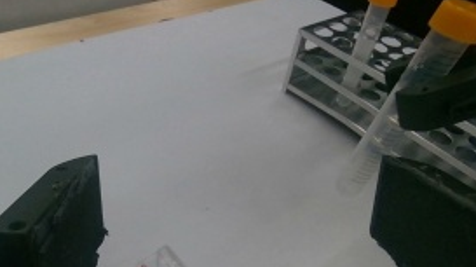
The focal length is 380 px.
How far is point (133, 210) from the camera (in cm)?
28.4
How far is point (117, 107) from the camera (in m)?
0.369
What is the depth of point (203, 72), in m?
0.428
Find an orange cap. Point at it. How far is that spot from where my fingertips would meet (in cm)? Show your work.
Where the fingertips would meet: pixel (232, 179), depth ~ 11.2 cm
Orange cap: pixel (461, 20), depth ~ 15.0 cm
Ahead = object depth - fingertip depth = 15.0 - 11.2 = 3.8 cm
Right of the fingertips ~ 9.5 cm
Down from the fingertips ~ -6.3 cm
Distance = sqrt(ahead**2 + right**2 + down**2) = sqrt(3.8**2 + 9.5**2 + (-6.3)**2) = 12.0 cm
